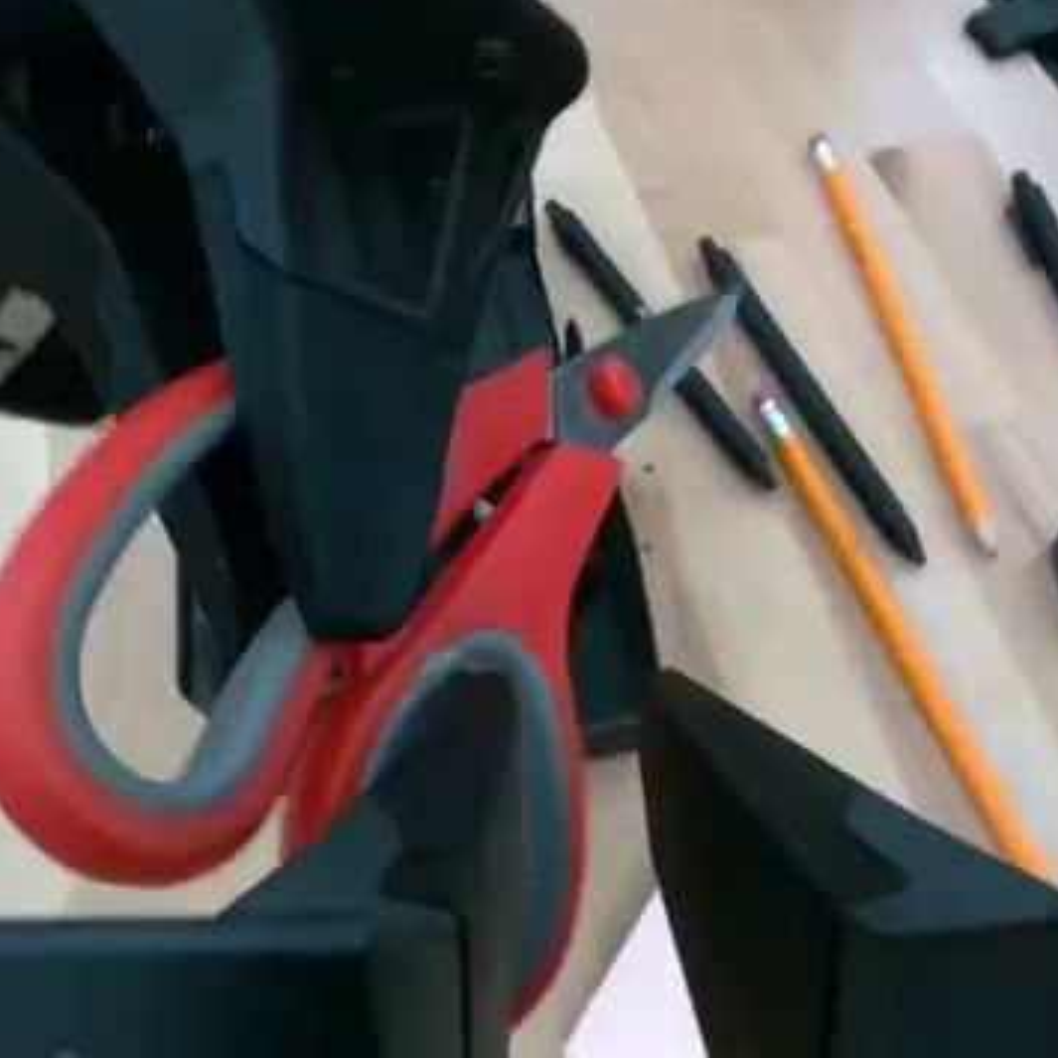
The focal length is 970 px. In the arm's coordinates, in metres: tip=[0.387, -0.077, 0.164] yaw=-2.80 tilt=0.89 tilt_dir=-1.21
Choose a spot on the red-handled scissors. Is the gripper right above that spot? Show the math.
Red-handled scissors: at (317, 701)
Spot straight below the gripper: (544, 930)
Error right in the image ≈ -0.028 m
Error up in the image ≈ -0.003 m
Image right, in the arm's axes = (cos(yaw), sin(yaw)) = (cos(-2.80), sin(-2.80)) = (-0.942, -0.335)
Image up, in the arm's axes = (-sin(yaw), cos(yaw)) = (0.335, -0.942)
Move = error right * image right + error up * image up = -0.028 * (-0.942, -0.335) + (-0.003) * (0.335, -0.942) = (0.025, 0.012) m
Target = tip + move = (0.387, -0.077) + (0.025, 0.012) = (0.412, -0.065) m
Distance to move = sqrt(0.025^2 + 0.012^2) = 0.028 m
Lined up (within 0.02 m)? 0.028 >= 0.02, so no
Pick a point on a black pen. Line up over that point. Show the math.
Black pen: at (1032, 219)
Spot straight below the gripper: (544, 930)
Error right in the image ≈ 0.187 m
Error up in the image ≈ 0.237 m
Image right, in the arm's axes = (cos(yaw), sin(yaw)) = (cos(-2.80), sin(-2.80)) = (-0.942, -0.335)
Image up, in the arm's axes = (-sin(yaw), cos(yaw)) = (0.335, -0.942)
Move = error right * image right + error up * image up = 0.187 * (-0.942, -0.335) + 0.237 * (0.335, -0.942) = (-0.097, -0.286) m
Target = tip + move = (0.387, -0.077) + (-0.097, -0.286) = (0.290, -0.363) m
Distance to move = sqrt((-0.097)^2 + (-0.286)^2) = 0.302 m
Lined up before moving (within 0.02 m)? 0.302 >= 0.02, so no
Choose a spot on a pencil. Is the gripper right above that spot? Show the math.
Pencil: at (934, 415)
Spot straight below the gripper: (544, 930)
Error right in the image ≈ 0.133 m
Error up in the image ≈ 0.154 m
Image right, in the arm's axes = (cos(yaw), sin(yaw)) = (cos(-2.80), sin(-2.80)) = (-0.942, -0.335)
Image up, in the arm's axes = (-sin(yaw), cos(yaw)) = (0.335, -0.942)
Move = error right * image right + error up * image up = 0.133 * (-0.942, -0.335) + 0.154 * (0.335, -0.942) = (-0.074, -0.190) m
Target = tip + move = (0.387, -0.077) + (-0.074, -0.190) = (0.313, -0.267) m
Distance to move = sqrt((-0.074)^2 + (-0.190)^2) = 0.204 m
Lined up (within 0.02 m)? 0.204 >= 0.02, so no
